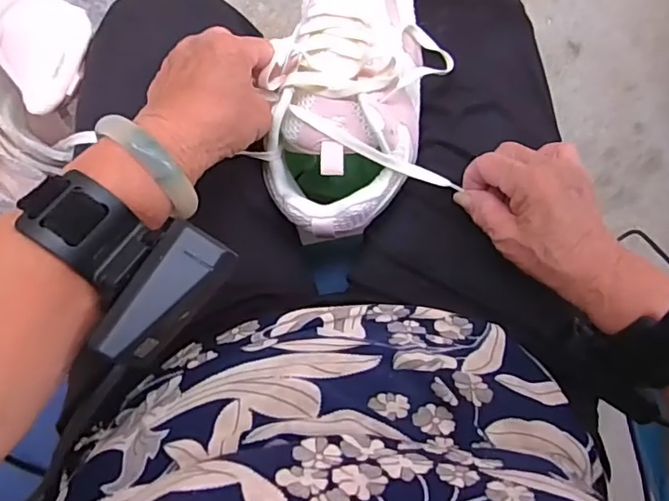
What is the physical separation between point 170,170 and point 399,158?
6.46 inches

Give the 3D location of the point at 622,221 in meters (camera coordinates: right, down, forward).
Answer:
(0.422, -0.043, 0.763)

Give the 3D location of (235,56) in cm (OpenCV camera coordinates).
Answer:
(-5.6, -11.5, 31.6)

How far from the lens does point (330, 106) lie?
0.378 meters

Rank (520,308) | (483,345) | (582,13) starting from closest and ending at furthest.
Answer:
(483,345) < (520,308) < (582,13)

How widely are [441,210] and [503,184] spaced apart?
3.12 inches

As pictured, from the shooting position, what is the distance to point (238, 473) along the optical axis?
0.238 meters

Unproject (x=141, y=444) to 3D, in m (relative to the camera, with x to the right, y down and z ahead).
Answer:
(-0.100, 0.100, 0.318)

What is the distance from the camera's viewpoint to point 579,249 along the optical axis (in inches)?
12.34

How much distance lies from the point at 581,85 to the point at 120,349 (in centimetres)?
71.4

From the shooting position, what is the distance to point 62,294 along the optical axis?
0.260 meters

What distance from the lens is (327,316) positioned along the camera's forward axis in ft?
1.147

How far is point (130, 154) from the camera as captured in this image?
278mm

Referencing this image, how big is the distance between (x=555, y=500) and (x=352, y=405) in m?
0.104

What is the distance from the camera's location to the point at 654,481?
0.694m

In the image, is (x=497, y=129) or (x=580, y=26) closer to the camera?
(x=497, y=129)

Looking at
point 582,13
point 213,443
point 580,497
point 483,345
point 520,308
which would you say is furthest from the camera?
point 582,13

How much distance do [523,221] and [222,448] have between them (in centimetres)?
20.8

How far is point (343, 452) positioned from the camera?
255 millimetres

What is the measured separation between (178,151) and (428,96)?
21.1 cm

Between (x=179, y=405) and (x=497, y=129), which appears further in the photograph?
(x=497, y=129)

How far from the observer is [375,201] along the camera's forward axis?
0.391 m

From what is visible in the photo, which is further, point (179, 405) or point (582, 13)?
point (582, 13)
